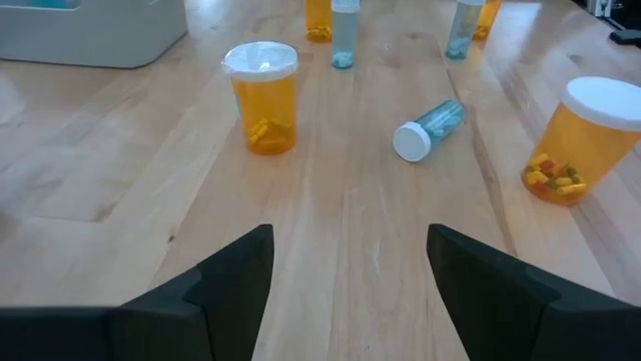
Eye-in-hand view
Q1. If the camera were rotated 180 degrees about its viewing axis, would the white cap at <261, 60> appear to the left of the gripper?
A1. No

Q2. If a banner gradually covered the image from the top down, which of the orange bottle at <591, 136> or the white cap at <261, 60> would be hidden first?
A2. The white cap

Q3. The orange bottle at <591, 136> should sit in the middle of the final image. Trimming is not allowed, only adding canvas: which side, left or right?
A3. Right

Q4. Is the sign of range_to(the pale blue bottle at <468, 15>) minus range_to(the white cap at <261, 60>) positive or negative?
A4. Positive

Q5. To focus on the white cap at <261, 60> instead of the pale blue bottle at <468, 15>, should a photographer set the lens farther or nearer?
A5. Nearer

Q6. If a robot misplaced the orange bottle at <591, 136> onto the white cap at <261, 60>'s location, which direction in the image fixes it, left or right?
A6. Right

